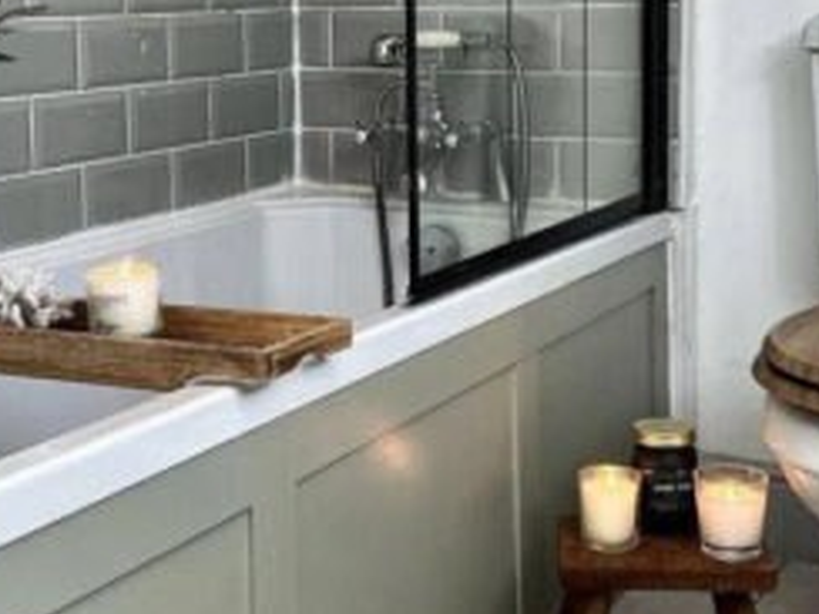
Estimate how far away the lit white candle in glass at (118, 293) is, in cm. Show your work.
Edges: (128, 257), (128, 338)
True size across the view ~ 8.9 cm
Size in pixels = 338 - 257 = 81 px
Focal length ~ 1600 px
Depth = focal length * true size / size in pixels = 1600 * 8.9 / 81 = 175.8 cm
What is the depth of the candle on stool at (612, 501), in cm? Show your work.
Edges: (608, 462), (608, 551)
True size across the view ~ 11.9 cm
Size in pixels = 551 - 462 = 89 px
Depth = focal length * true size / size in pixels = 1600 * 11.9 / 89 = 213.9 cm
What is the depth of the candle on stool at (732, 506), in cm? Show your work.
Edges: (732, 466), (732, 559)
True size across the view ~ 12.2 cm
Size in pixels = 559 - 466 = 93 px
Depth = focal length * true size / size in pixels = 1600 * 12.2 / 93 = 209.9 cm
